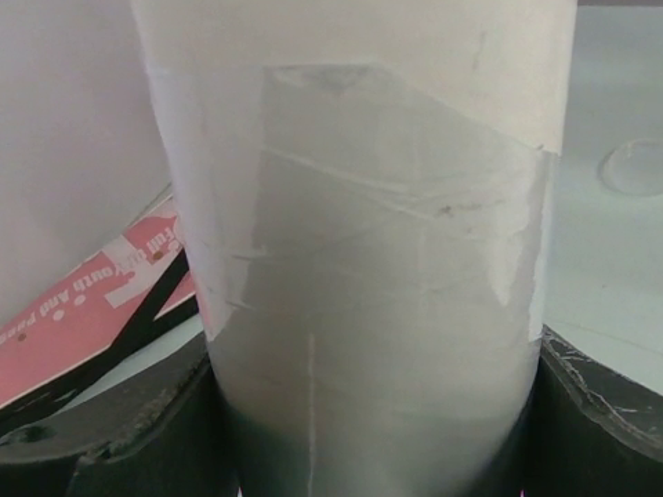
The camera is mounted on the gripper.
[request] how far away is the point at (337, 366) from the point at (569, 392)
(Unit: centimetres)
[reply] approximately 3.9 centimetres
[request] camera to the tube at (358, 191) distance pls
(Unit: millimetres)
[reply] approximately 72 millimetres
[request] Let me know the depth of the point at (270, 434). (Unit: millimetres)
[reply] approximately 99 millimetres
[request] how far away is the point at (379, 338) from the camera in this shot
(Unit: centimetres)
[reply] approximately 8.3 centimetres
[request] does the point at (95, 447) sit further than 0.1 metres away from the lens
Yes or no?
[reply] no
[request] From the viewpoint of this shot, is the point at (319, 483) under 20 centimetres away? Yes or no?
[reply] yes
